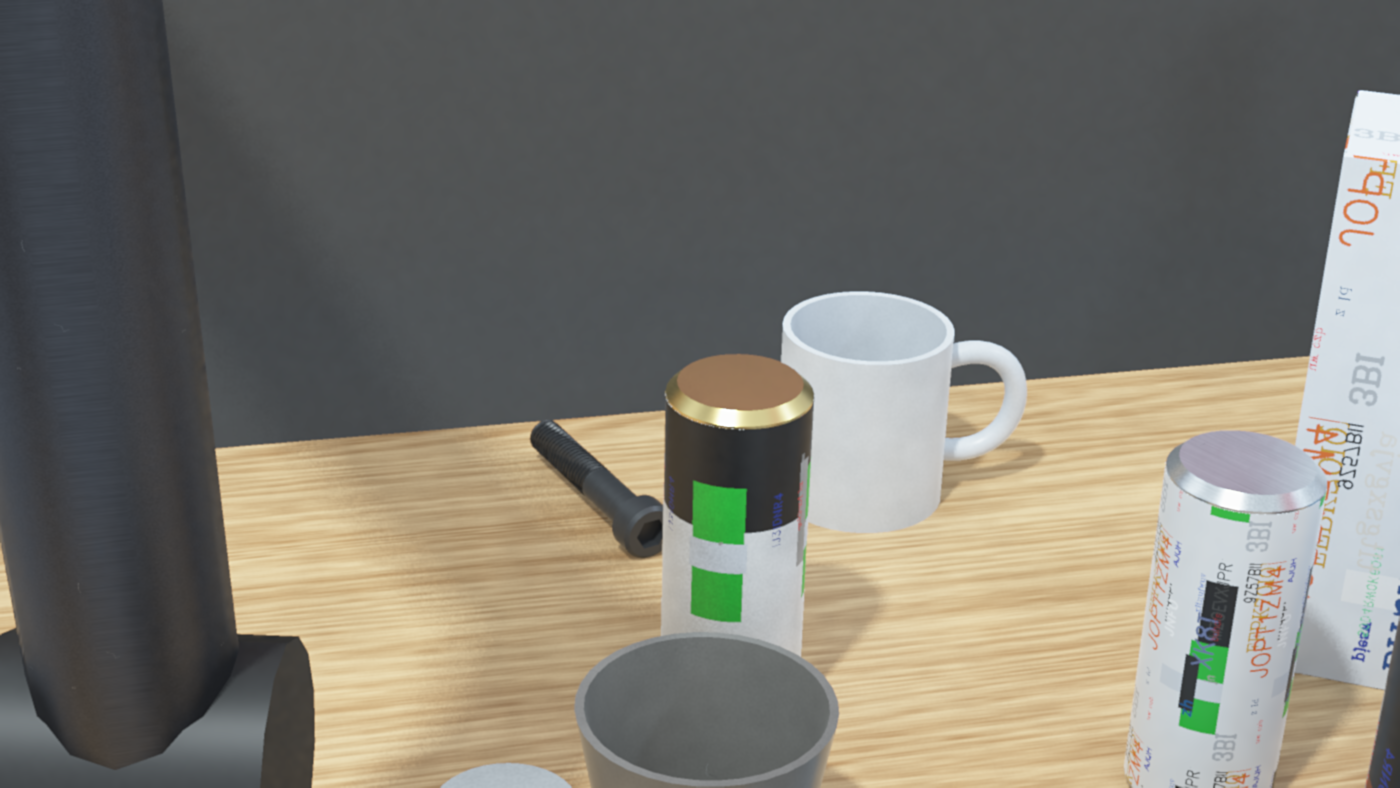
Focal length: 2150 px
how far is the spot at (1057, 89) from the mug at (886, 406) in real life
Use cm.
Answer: 32
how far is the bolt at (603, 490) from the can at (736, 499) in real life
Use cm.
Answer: 18
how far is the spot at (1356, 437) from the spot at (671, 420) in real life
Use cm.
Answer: 26
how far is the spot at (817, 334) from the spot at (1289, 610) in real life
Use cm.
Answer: 30
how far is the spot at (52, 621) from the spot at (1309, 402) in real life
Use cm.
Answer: 47
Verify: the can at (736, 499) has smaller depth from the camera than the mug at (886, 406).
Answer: Yes
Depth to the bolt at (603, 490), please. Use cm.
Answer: 93
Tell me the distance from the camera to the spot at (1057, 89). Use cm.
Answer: 116
